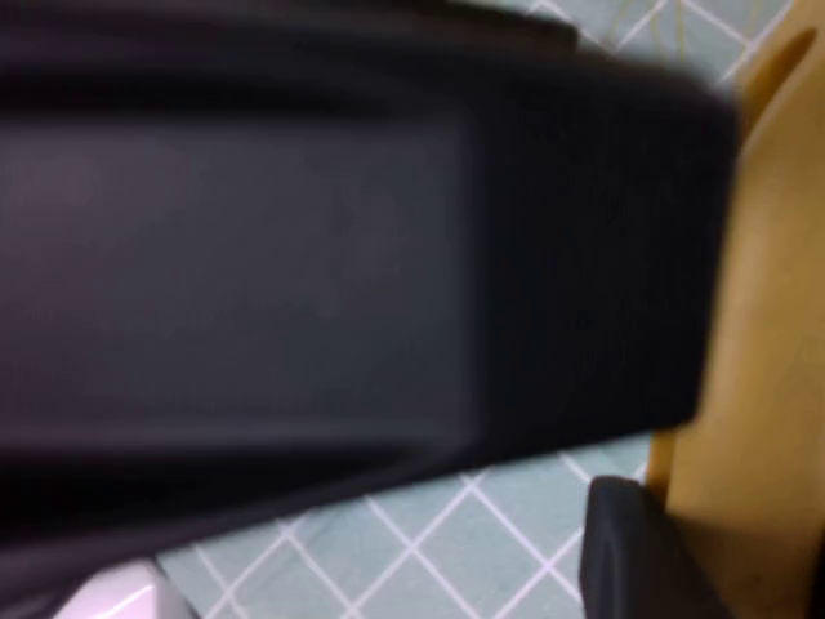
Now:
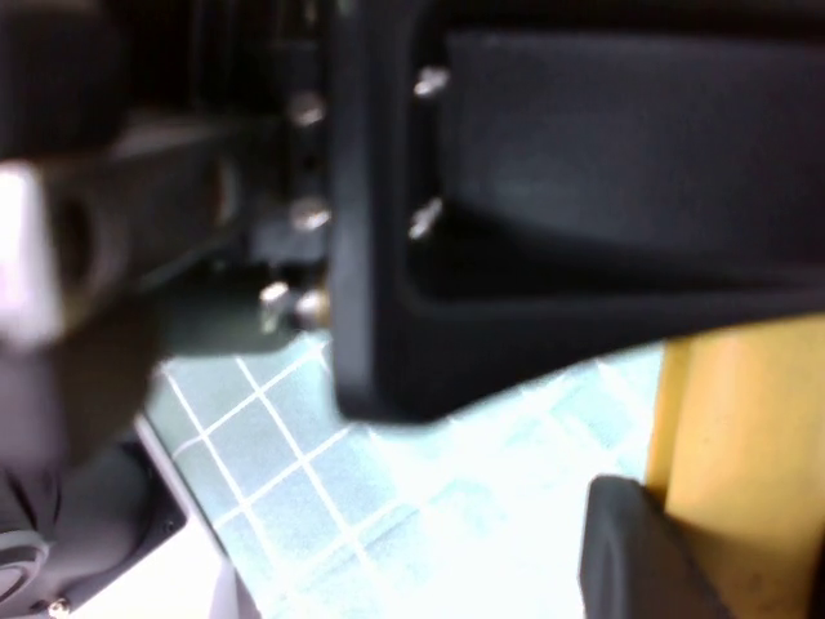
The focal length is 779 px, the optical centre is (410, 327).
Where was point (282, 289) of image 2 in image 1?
out of view
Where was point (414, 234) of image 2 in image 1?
out of view
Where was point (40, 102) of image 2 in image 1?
out of view
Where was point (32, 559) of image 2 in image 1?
out of view
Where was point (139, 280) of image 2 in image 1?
out of view
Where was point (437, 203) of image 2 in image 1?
out of view
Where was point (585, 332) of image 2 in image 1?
moved
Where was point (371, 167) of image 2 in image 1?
out of view
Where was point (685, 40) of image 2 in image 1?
out of view
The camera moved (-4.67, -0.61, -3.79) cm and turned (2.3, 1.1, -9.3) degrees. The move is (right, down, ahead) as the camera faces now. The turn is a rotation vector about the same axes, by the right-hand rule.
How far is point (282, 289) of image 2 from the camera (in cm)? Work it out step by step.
Same point in image 1: out of view, so can't triangulate
Depth by eye ≈ 7.9 cm
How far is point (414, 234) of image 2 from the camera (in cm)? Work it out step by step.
Same point in image 1: out of view, so can't triangulate
Depth by eye ≈ 7.4 cm
